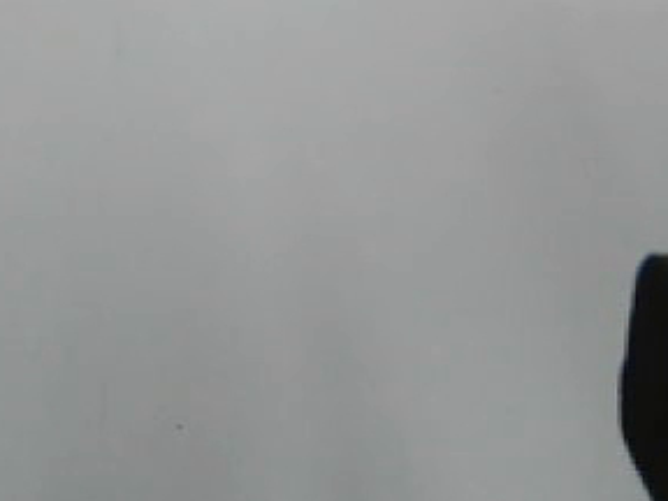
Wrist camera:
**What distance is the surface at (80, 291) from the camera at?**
The camera is 40.4 centimetres from the surface at (80, 291).

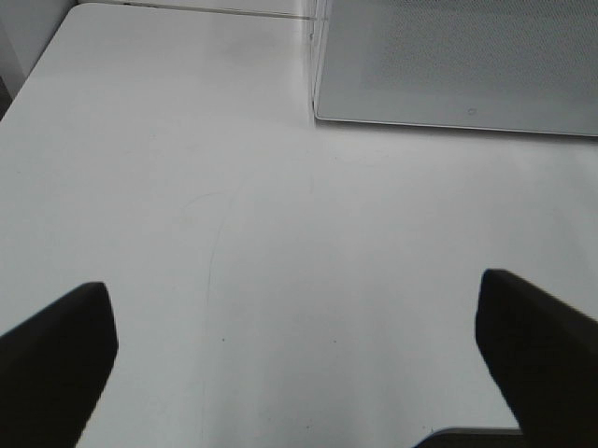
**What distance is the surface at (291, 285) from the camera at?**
The camera is 40.3 centimetres from the surface at (291, 285).

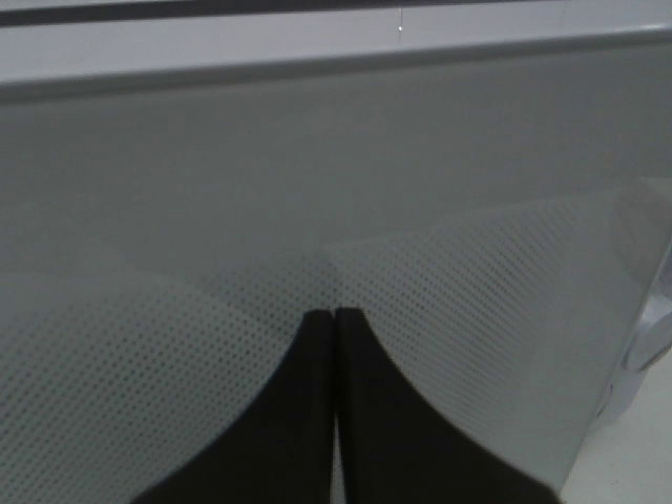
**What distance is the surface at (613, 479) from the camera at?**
The camera is 28.6 centimetres from the surface at (613, 479).

